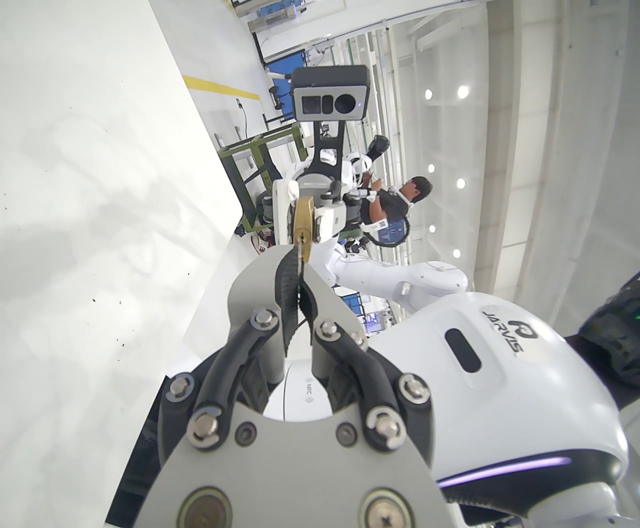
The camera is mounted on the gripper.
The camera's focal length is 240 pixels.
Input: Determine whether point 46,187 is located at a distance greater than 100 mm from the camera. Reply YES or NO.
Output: YES.
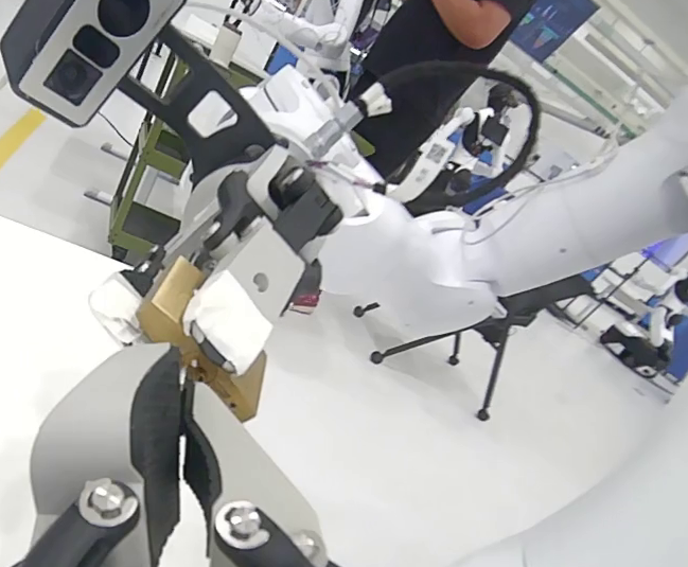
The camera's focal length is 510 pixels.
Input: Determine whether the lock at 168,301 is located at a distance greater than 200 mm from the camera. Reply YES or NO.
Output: NO.
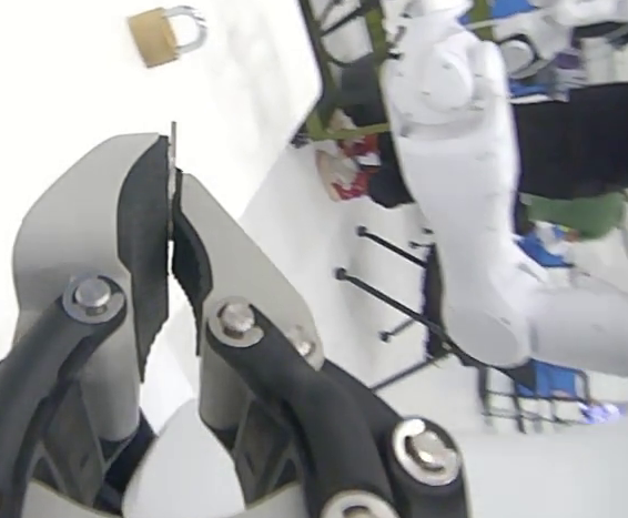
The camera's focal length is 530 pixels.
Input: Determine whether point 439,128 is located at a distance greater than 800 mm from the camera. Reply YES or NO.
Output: NO.
